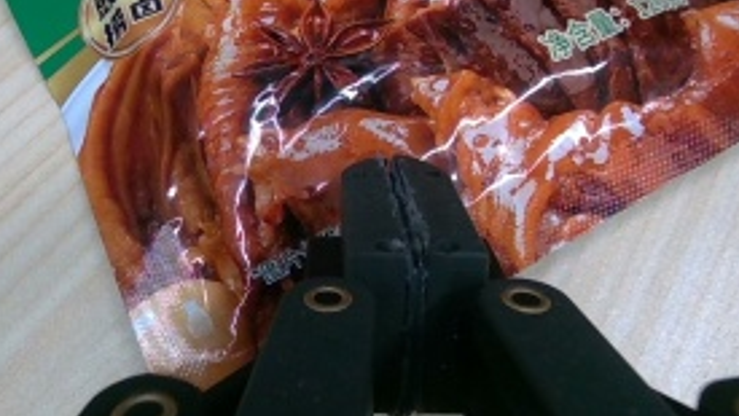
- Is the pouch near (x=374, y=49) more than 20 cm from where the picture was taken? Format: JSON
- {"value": false}
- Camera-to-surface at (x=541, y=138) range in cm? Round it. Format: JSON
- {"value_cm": 12}
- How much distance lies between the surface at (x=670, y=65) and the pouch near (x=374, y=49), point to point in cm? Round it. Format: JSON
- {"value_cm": 6}
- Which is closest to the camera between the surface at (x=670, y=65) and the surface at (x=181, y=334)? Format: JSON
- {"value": "surface at (x=181, y=334)"}
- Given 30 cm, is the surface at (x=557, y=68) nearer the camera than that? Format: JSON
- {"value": true}
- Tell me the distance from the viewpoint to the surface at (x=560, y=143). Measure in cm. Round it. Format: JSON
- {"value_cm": 12}
